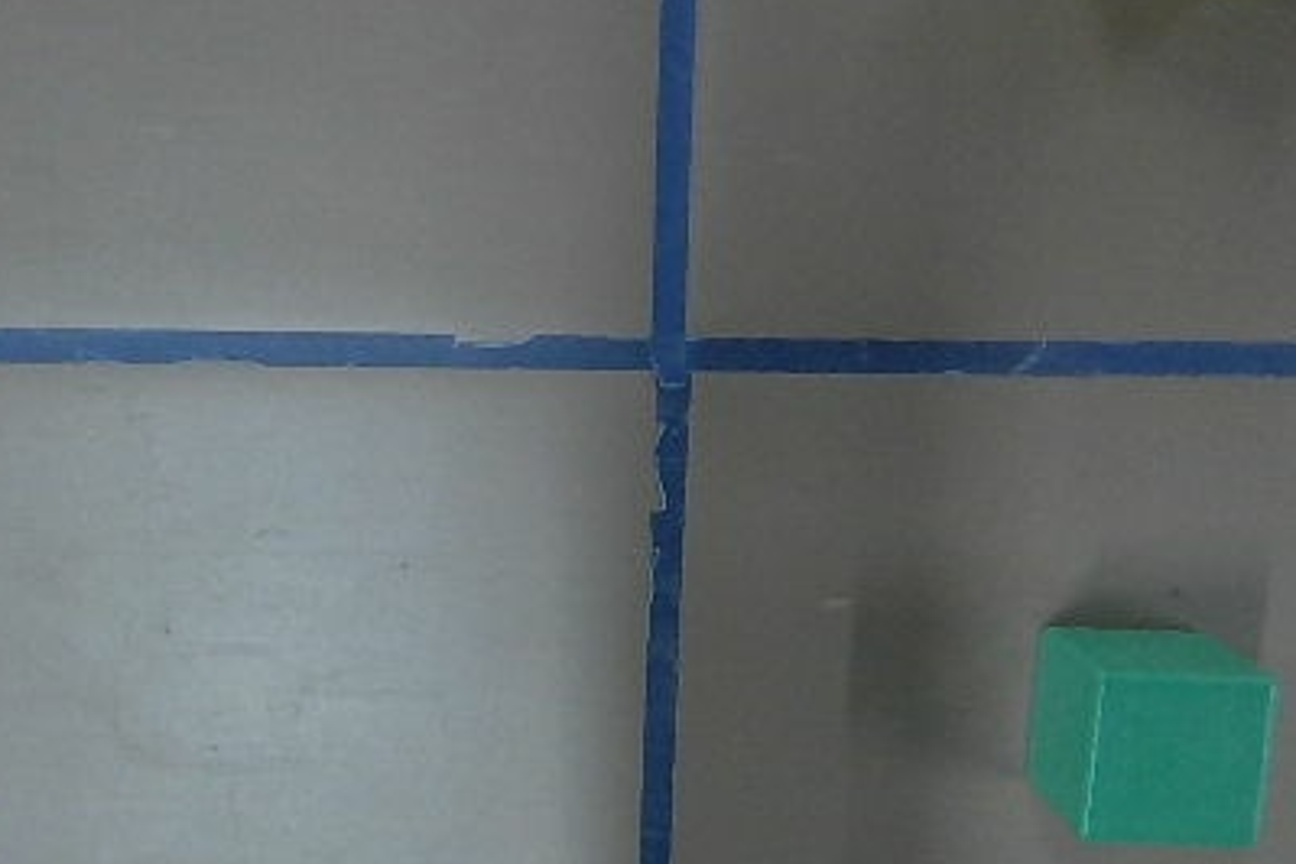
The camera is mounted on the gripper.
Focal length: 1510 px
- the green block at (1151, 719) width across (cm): 6
